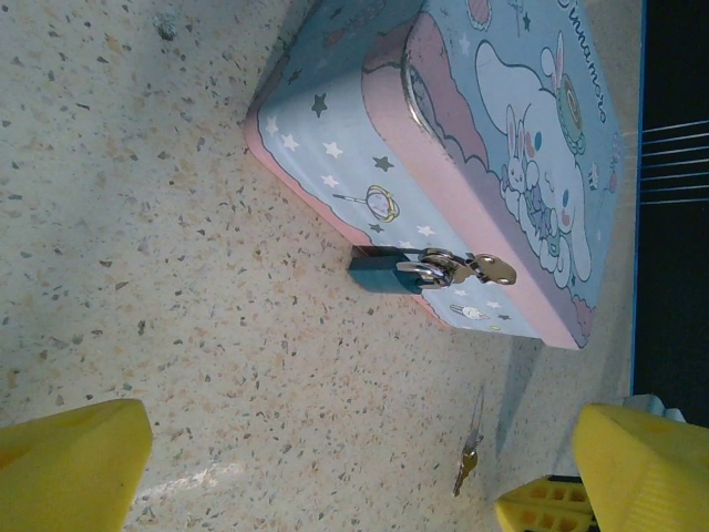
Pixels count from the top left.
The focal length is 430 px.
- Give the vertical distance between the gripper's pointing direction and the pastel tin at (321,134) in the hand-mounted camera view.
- up 4.9 centimetres
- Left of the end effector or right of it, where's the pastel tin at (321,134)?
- left
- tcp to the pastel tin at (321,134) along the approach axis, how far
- around 6.7 centimetres
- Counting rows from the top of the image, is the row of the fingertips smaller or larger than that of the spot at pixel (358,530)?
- smaller
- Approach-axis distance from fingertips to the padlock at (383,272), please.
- around 9.2 centimetres
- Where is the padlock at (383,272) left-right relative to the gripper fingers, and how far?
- right 0.9 centimetres
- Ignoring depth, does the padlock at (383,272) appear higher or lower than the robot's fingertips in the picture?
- higher
